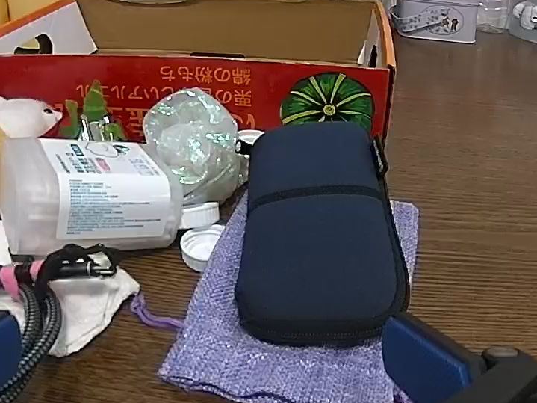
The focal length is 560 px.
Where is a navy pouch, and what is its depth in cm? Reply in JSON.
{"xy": [315, 236], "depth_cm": 23.9}
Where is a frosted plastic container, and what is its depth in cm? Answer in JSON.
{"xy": [91, 199], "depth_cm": 25.1}
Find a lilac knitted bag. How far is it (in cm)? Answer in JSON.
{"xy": [278, 363], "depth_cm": 20.9}
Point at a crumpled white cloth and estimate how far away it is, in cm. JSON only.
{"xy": [84, 311], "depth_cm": 23.8}
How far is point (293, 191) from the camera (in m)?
0.26
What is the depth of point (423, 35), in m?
0.65
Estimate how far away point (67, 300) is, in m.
0.24
